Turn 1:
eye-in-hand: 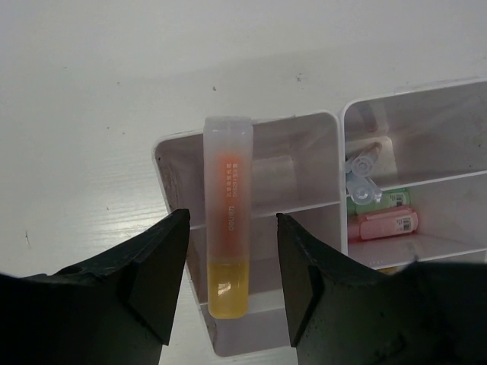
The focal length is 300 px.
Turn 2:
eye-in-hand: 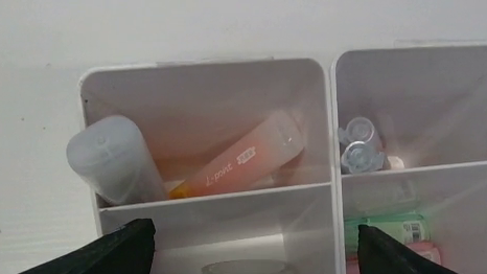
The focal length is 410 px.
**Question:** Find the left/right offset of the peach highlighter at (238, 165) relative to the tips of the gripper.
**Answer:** 10 mm to the left

